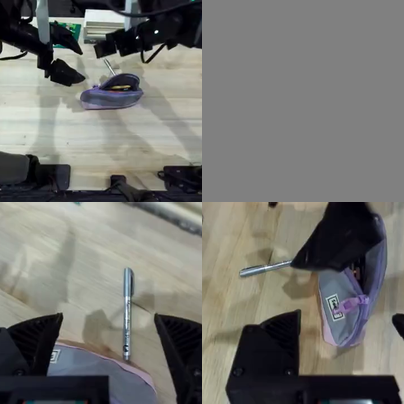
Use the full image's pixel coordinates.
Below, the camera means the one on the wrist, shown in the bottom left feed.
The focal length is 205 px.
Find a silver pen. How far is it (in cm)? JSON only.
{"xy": [127, 311], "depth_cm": 31.8}
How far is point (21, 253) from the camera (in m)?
0.365
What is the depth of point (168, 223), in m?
0.323
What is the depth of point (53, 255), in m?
0.354
